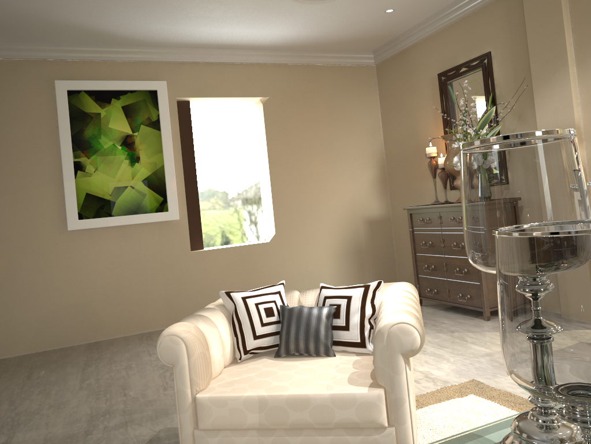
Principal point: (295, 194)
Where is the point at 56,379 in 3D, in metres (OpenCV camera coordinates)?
(-1.46, 1.12, 3.11)

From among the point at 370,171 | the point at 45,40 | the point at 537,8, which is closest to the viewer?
the point at 537,8

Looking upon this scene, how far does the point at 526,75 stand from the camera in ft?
11.6

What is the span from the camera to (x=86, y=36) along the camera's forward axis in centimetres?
396

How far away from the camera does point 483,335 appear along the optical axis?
3.15 meters

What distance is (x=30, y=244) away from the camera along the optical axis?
3.91 metres

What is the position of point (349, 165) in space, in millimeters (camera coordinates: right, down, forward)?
(533, -285, 5050)

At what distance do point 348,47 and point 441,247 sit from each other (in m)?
2.20

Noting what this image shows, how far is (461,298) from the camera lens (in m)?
3.69

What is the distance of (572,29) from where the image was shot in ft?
10.5

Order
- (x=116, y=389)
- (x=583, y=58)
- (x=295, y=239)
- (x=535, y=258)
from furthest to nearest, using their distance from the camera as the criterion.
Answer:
(x=295, y=239)
(x=583, y=58)
(x=116, y=389)
(x=535, y=258)

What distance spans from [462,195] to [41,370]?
127 inches

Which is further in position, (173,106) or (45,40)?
(173,106)

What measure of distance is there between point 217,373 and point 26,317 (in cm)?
279

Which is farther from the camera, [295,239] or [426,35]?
[295,239]

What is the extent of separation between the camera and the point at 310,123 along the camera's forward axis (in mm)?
4916

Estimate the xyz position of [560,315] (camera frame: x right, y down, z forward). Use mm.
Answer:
(399, 183, 770)

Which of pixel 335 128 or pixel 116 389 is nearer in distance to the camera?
pixel 116 389

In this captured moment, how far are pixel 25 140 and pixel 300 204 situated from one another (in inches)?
93.0

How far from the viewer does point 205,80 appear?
4.53m

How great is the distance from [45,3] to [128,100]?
3.47ft

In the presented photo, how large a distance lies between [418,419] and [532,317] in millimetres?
1419

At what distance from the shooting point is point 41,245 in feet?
12.9
